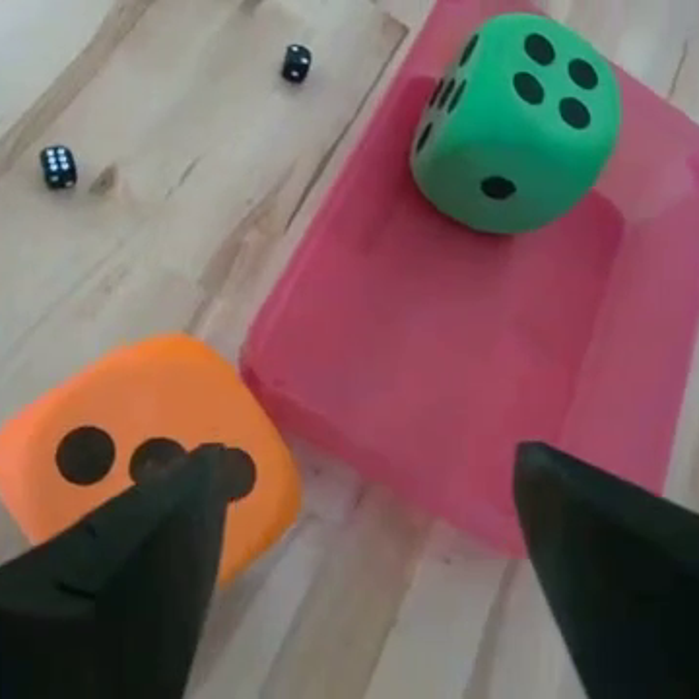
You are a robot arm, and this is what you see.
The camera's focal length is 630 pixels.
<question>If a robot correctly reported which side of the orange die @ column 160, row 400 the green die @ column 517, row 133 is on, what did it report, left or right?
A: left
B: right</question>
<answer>B</answer>
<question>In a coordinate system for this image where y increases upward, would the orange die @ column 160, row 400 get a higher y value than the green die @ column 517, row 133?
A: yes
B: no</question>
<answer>B</answer>
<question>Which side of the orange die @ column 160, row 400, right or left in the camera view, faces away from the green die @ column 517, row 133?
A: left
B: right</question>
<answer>A</answer>
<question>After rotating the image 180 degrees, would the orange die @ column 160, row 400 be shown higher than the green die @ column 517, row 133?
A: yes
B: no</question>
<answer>A</answer>
